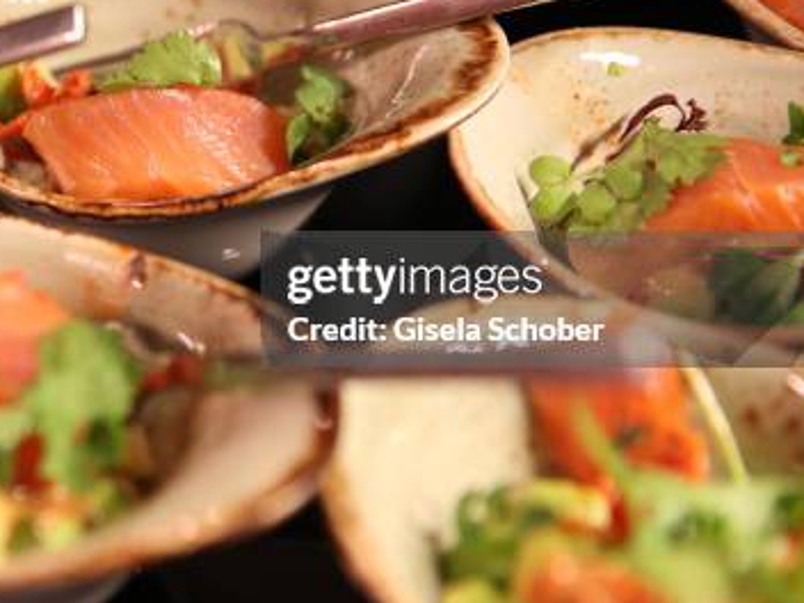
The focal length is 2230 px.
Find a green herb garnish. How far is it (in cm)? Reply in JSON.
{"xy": [165, 65], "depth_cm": 53.3}
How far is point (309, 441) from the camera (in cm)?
41.2
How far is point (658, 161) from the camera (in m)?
0.502
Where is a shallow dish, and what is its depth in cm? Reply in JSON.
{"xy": [174, 3], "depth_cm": 56.5}
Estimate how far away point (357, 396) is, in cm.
43.6
